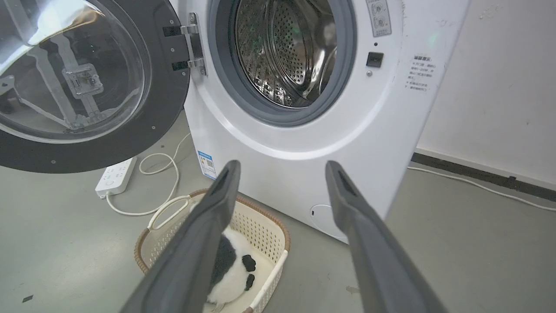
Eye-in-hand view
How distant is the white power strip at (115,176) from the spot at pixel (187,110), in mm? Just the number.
454
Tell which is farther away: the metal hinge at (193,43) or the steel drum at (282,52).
steel drum
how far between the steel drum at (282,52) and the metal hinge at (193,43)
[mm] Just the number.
345
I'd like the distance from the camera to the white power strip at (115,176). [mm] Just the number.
811
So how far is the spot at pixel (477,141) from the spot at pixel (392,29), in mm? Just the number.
702
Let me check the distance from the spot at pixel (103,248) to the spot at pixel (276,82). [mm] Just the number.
740
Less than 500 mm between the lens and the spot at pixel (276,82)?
No.
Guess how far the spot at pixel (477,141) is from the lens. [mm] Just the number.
728
